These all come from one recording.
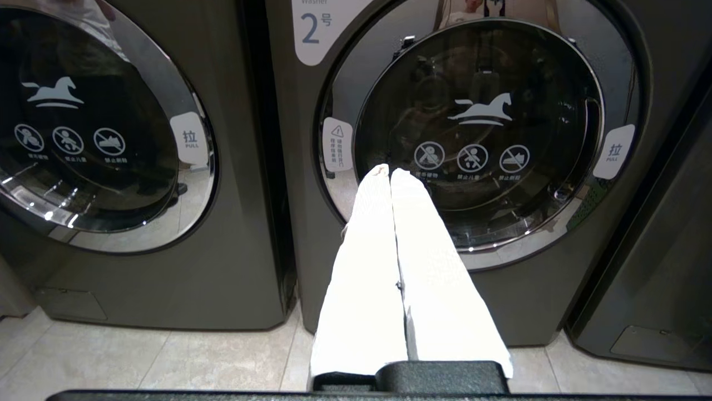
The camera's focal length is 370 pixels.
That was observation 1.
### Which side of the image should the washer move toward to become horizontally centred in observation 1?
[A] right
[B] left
A

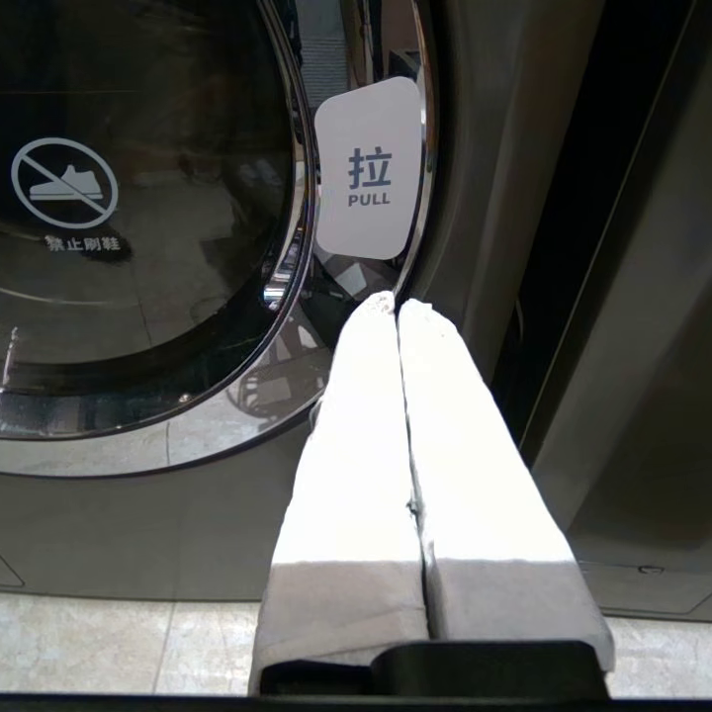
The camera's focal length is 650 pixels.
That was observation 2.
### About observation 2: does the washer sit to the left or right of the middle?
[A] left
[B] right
A

